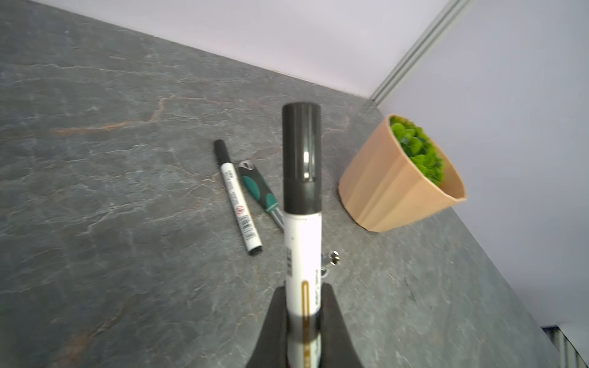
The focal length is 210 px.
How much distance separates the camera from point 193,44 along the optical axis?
1.187 ft

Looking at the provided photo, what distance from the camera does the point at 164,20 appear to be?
0.33 m

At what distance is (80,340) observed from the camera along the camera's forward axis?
12.8cm

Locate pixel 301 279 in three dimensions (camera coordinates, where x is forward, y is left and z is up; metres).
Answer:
(0.065, -0.001, -0.029)

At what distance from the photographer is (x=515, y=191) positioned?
0.49m

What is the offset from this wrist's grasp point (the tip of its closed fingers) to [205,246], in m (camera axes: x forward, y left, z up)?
(0.097, 0.085, -0.007)

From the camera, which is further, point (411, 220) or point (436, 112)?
point (436, 112)

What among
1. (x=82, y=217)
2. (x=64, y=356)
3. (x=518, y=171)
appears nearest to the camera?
(x=64, y=356)

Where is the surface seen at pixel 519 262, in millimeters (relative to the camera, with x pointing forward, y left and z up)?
(484, -520, -179)

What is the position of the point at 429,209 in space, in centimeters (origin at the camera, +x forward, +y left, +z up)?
(24.9, -15.8, -3.2)

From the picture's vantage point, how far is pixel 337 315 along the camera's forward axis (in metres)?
0.07

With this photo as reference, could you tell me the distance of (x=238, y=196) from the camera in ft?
0.73

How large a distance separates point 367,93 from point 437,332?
651mm

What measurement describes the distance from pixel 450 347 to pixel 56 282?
1.367 feet

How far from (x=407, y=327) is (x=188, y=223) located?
0.928 feet

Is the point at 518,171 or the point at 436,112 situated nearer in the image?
the point at 518,171

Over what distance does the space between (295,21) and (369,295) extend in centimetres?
47.4

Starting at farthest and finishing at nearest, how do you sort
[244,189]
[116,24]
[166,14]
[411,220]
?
[166,14] > [116,24] > [411,220] > [244,189]

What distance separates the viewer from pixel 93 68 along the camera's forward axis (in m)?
0.23

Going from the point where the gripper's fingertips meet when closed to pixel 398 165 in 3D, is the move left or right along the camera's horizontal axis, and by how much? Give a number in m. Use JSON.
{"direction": "right", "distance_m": 0.114}

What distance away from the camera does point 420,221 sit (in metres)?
0.42

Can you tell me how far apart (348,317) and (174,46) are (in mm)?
432

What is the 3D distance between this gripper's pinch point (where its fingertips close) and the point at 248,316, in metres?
0.11

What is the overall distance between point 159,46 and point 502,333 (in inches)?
27.88

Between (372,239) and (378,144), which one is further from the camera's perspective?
(372,239)

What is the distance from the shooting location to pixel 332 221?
29.3cm

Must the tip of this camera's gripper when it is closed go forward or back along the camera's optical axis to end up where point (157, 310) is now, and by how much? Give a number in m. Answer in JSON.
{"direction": "forward", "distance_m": 0.058}
